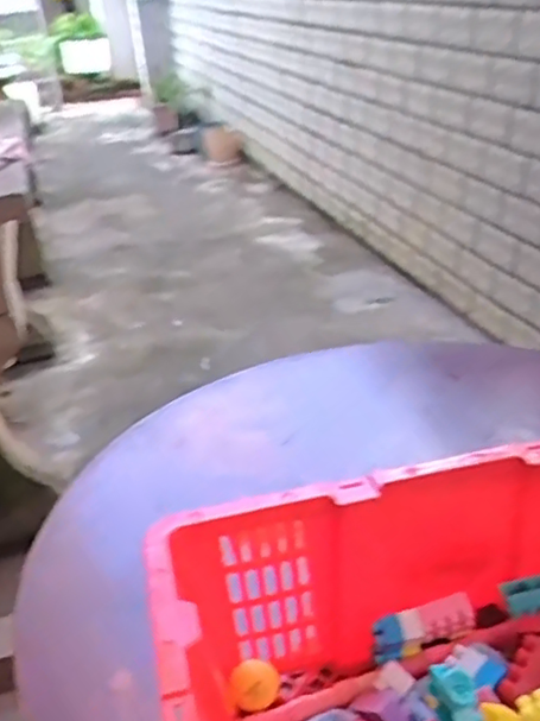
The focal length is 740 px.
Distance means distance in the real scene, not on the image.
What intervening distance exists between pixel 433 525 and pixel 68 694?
342 millimetres

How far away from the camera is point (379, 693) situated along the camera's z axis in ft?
1.73

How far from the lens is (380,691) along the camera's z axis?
1.730 feet

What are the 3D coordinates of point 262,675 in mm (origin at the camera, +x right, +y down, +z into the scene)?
(-5, 241, 547)

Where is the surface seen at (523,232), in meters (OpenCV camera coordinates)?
(0.599, -0.297, 1.810)

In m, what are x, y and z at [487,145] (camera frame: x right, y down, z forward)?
(0.522, -0.512, 1.868)

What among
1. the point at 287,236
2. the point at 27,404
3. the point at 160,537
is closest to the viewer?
the point at 160,537

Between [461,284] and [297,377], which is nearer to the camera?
[297,377]

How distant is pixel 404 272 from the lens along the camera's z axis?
90.46 inches

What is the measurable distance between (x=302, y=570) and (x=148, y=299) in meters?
1.86

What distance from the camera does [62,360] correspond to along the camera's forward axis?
7.314ft

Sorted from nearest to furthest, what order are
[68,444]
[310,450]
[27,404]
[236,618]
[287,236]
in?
[236,618] → [310,450] → [68,444] → [27,404] → [287,236]

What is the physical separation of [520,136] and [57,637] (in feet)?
4.87

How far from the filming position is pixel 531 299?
1.84m

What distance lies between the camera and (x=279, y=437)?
0.88 m

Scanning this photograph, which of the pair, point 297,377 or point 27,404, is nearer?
point 297,377

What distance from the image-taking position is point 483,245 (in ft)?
6.45

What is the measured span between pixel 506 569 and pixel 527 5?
4.642 ft

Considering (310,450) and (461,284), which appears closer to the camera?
(310,450)

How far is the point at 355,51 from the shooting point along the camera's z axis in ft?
7.84

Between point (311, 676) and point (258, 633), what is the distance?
62 millimetres

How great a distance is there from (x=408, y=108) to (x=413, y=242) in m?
0.39

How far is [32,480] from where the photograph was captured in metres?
1.47
